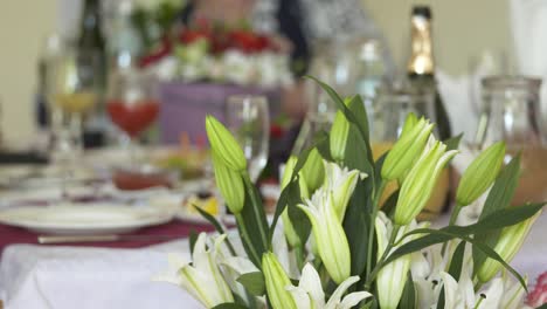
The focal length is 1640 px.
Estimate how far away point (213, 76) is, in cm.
323.4
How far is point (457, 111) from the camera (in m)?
2.266
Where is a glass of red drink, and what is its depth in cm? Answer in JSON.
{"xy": [132, 104], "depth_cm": 271.9}
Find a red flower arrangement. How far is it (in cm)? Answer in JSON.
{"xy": [213, 41], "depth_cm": 325.3}
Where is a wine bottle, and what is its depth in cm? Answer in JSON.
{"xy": [428, 84], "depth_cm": 200.5}
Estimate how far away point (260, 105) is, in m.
1.998
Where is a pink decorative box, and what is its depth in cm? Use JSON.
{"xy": [199, 105], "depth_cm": 326.9}
